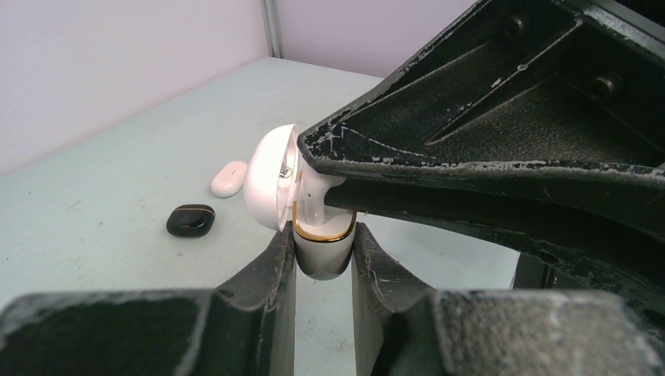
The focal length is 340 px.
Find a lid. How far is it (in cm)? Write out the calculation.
Pixel: (270, 183)
Opposite edges: (247, 169), (296, 179)
Apparent size = sqrt((296 - 247)^2 + (179 - 169)^2) = 50 px
Actual size ≈ 1.7 cm
Depth = focal length * actual size / apparent size = 340 * 1.7 / 50 = 11.6 cm
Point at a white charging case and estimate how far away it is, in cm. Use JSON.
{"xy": [324, 242], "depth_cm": 10.9}
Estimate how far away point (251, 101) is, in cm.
68.1
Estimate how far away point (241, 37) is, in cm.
81.4
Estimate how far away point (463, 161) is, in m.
0.088
